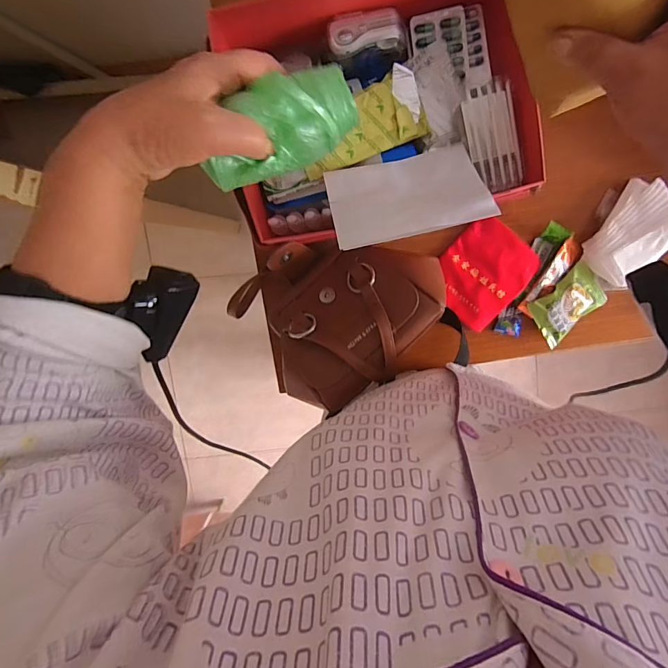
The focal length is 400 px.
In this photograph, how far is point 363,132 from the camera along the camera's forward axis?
0.390 meters

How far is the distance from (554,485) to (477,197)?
0.251m

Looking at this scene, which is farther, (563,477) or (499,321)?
(499,321)

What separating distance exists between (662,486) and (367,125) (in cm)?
37.4

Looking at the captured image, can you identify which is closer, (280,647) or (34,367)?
(280,647)

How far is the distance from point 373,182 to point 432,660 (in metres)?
0.352

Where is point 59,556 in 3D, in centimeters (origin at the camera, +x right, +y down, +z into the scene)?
(-12.6, 10.2, 20.5)

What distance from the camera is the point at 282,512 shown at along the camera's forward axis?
0.773 ft

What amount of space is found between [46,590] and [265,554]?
0.092 meters

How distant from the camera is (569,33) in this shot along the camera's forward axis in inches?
8.91

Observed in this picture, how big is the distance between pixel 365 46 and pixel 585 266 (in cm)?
35.3

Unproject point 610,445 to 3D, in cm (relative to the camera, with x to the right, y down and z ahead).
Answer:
(16.5, 6.5, 22.9)

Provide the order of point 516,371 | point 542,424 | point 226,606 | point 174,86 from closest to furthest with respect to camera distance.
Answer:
point 226,606 < point 174,86 < point 542,424 < point 516,371

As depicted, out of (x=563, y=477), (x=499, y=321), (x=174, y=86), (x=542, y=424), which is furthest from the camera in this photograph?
(x=499, y=321)

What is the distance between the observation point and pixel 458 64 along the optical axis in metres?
0.395

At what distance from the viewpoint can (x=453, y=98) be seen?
391 millimetres

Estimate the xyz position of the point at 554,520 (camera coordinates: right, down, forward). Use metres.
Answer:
(0.108, 0.090, 0.193)

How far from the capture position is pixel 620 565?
6.48 inches

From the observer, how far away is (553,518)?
0.194 m

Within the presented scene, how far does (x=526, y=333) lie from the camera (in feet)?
1.588

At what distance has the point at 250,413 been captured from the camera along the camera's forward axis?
1.400 metres

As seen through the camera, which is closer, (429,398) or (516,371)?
(429,398)

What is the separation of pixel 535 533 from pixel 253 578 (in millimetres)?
136
